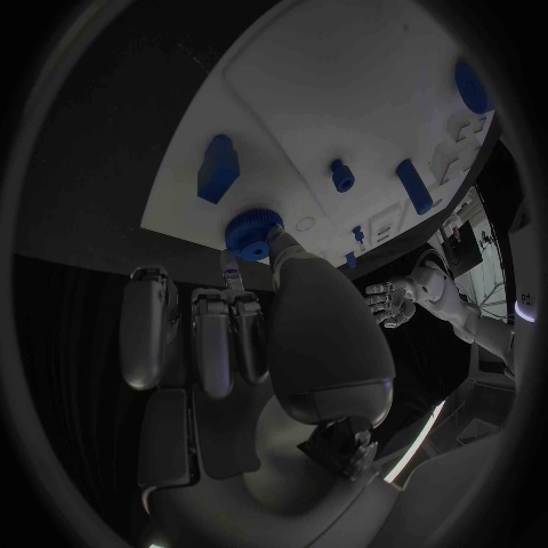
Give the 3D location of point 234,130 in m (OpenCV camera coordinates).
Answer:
(-0.019, -0.061, 0.067)

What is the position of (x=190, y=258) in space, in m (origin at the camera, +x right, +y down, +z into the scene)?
(-0.096, -0.014, 0.170)

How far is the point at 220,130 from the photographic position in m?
0.065

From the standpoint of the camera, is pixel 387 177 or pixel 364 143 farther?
pixel 387 177

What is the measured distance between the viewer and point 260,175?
98 millimetres

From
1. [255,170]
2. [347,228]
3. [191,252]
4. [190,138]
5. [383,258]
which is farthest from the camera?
[383,258]

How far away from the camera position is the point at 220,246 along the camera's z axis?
15.9 centimetres

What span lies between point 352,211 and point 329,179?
0.189ft

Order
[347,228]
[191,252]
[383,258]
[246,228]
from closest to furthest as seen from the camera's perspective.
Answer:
[246,228] → [191,252] → [347,228] → [383,258]

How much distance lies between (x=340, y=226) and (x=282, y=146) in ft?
0.494

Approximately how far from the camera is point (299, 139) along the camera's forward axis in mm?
68

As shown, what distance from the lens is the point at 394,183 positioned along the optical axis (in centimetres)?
10.6

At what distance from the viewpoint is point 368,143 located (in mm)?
72

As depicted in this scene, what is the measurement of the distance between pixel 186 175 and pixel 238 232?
0.058m

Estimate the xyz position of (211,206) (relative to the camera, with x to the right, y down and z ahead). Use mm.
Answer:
(-45, -41, 109)

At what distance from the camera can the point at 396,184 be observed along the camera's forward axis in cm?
10.8

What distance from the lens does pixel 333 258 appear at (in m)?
0.303

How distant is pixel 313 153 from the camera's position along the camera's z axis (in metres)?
0.076

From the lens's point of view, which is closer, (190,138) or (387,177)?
(190,138)

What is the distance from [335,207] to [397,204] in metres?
0.131

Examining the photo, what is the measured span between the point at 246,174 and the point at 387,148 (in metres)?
0.101

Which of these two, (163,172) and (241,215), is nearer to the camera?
(163,172)

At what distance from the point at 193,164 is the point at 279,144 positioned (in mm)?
51
